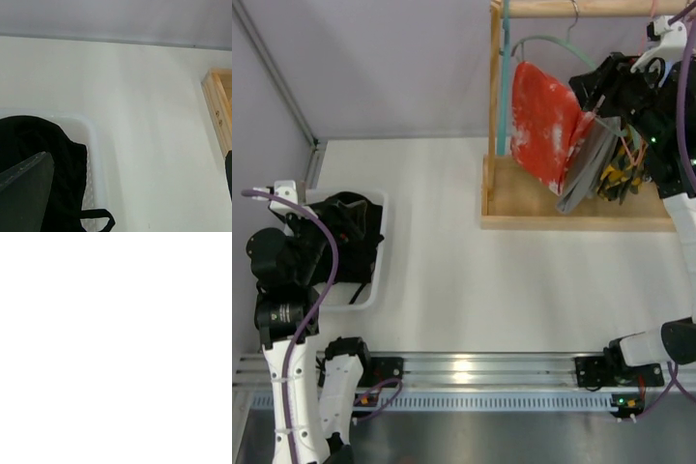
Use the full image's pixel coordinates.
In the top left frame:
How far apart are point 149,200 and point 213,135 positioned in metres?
0.20

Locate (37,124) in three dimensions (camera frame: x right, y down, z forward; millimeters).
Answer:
(-88, 10, 350)

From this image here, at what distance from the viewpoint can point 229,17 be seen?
712 mm

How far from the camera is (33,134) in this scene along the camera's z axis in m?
0.35

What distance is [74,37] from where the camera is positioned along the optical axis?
0.72 meters

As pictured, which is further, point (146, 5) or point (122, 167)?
point (146, 5)

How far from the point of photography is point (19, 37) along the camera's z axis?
67.6 cm

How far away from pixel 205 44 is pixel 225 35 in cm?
5.5

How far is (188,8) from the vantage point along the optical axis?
0.68 metres

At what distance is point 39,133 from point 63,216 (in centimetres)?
9.9

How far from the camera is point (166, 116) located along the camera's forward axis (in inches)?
23.84

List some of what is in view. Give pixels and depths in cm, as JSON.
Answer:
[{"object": "white basket", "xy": [97, 190], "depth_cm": 38.1}]

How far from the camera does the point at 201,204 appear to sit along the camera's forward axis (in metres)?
0.50

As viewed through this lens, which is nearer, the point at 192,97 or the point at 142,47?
the point at 192,97

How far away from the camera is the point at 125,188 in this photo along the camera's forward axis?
0.50 m

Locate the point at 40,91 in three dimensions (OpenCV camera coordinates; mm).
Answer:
(-144, -46, 596)

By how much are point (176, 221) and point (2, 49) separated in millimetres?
487

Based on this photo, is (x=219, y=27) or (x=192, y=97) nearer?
(x=192, y=97)
